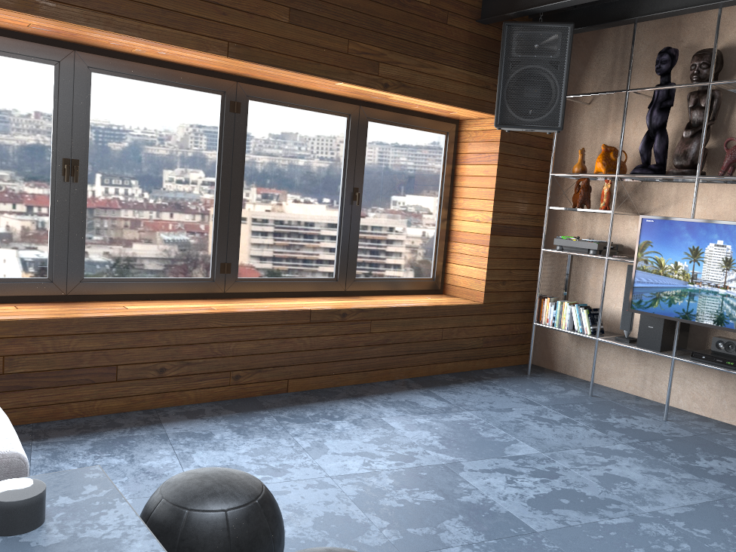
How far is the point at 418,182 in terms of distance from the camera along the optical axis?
524 cm

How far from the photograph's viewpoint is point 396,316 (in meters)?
4.67

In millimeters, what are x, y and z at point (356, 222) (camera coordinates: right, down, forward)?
(-85, -396, 4913)

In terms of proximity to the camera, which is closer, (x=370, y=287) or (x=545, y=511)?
(x=545, y=511)

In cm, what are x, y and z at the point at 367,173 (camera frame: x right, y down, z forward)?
(0, -76, 494)

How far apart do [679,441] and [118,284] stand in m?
3.41

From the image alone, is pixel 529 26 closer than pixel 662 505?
No

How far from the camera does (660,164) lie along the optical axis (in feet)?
14.8

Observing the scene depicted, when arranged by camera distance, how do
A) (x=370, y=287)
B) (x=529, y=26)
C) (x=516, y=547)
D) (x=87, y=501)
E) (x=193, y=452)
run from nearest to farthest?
(x=87, y=501), (x=516, y=547), (x=193, y=452), (x=529, y=26), (x=370, y=287)

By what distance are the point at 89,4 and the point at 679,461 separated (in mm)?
3793

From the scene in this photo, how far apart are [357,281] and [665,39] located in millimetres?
2780

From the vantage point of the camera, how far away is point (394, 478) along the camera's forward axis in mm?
3030

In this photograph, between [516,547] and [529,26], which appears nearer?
[516,547]

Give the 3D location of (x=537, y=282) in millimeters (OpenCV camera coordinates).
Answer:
(1406, 53, 5539)

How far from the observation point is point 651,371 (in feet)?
15.6

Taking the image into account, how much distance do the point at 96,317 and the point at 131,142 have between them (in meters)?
1.08

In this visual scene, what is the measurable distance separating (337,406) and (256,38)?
7.17 feet

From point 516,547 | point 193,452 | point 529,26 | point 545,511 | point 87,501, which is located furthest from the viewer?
point 529,26

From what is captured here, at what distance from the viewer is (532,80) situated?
15.8 feet

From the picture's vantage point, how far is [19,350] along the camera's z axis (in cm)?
326

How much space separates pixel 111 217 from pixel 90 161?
13.1 inches

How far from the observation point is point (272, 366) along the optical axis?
413 centimetres

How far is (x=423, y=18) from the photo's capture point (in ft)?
14.6
